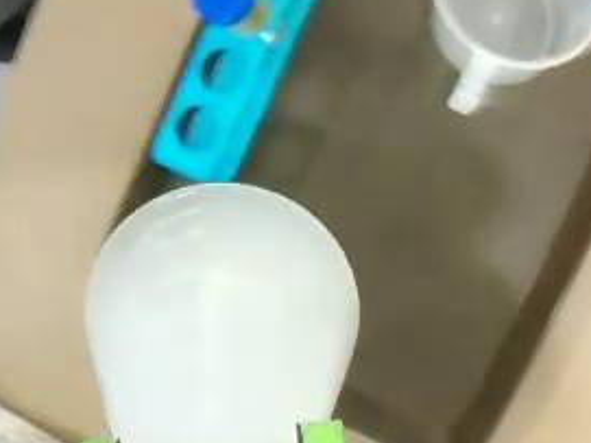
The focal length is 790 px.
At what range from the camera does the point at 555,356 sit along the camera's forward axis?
51.6 centimetres

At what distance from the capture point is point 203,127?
48.5 centimetres

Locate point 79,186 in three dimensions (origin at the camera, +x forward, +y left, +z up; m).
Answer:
(0.552, 0.153, 0.026)

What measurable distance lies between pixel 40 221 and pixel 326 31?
0.806 feet

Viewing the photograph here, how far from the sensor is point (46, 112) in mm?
552

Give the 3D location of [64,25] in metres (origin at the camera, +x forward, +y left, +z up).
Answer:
(0.547, 0.164, 0.145)

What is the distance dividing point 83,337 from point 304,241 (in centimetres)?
38.5

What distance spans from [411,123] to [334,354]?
346 millimetres

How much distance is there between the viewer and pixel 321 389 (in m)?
0.170

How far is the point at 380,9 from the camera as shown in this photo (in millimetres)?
513

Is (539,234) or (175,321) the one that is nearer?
(175,321)

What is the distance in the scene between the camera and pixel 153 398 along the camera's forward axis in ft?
0.523

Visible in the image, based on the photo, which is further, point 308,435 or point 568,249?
point 568,249

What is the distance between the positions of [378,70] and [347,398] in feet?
0.709

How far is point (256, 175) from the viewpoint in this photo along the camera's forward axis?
20.86 inches

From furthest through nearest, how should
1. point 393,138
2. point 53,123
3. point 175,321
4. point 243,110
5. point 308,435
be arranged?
point 53,123 → point 393,138 → point 243,110 → point 175,321 → point 308,435

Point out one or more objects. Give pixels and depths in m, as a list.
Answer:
- flask [221, 319]: 0.180 m

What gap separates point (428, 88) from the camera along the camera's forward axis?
512 mm
